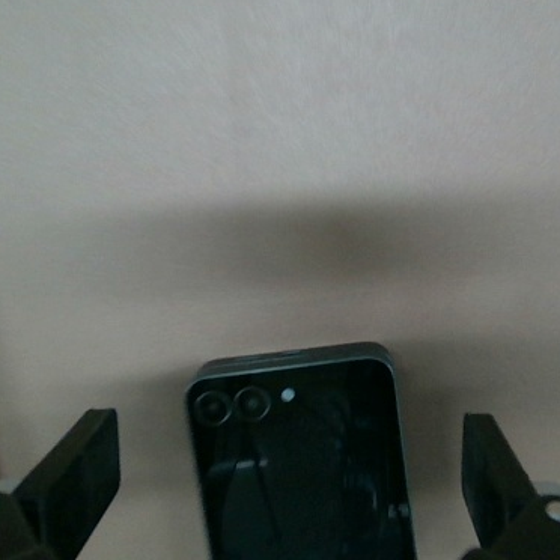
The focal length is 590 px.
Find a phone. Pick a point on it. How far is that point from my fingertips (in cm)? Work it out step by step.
Where the fingertips would meet: at (291, 425), depth ≈ 16.4 cm
Phone: at (295, 431), depth ≈ 19.1 cm
Ahead = object depth - fingertip depth = 19.1 - 16.4 = 2.7 cm
Right of the fingertips ≈ 0.0 cm
Down from the fingertips ≈ 1.2 cm
Distance = √(ahead² + right² + down²) = √(2.7² + 0.0² + 1.2²) = 3.0 cm
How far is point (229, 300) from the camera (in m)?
0.206
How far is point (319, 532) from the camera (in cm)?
19.6
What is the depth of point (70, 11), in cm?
19.6
